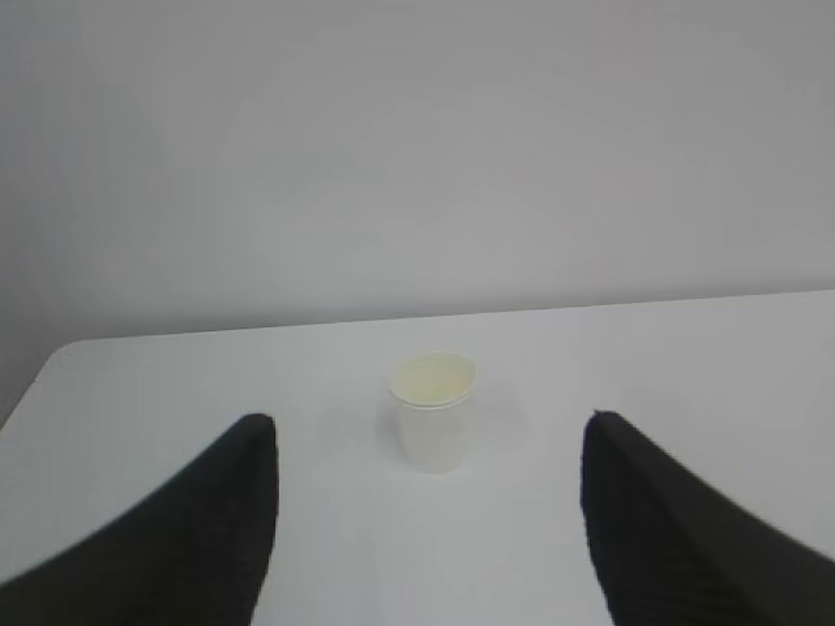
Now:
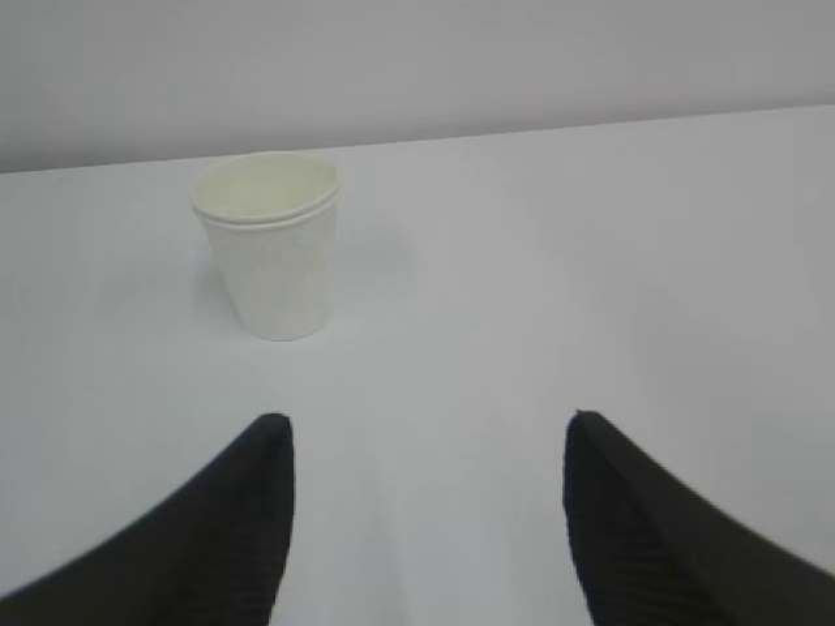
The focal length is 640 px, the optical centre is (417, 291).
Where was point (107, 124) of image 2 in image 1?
[309, 293]
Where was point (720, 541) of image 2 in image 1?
on the gripper
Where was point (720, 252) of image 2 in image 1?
[750, 427]
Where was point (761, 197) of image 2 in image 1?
[792, 379]
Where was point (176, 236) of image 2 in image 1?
[359, 385]
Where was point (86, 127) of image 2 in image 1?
[296, 294]
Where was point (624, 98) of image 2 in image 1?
[692, 277]
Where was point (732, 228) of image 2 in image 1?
[763, 406]
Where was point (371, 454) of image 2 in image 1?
[490, 560]
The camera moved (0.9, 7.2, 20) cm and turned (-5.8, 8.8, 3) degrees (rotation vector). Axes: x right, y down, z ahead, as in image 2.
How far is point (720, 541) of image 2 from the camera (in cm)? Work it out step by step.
In image 1: it moves with the camera, so can't triangulate
Estimated depth ≈ 7.6 cm
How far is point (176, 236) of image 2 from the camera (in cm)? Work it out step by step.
In image 1: (359, 385)
Lens distortion: small
Without the rotation = (359, 385) rotated by (5.8, -8.8, -3) degrees = (262, 327)
Disparity in y = 327 - 236 = 91 px
Pixels from centre = 327 - 291 = 36 px
Depth = (focal length * move down - pixels from centre * move ahead) / disparity = (640 * 7.2 - 36 * 20) / 91 = (4608 - 720) / 91 = 3888 / 91 = 42.7 cm
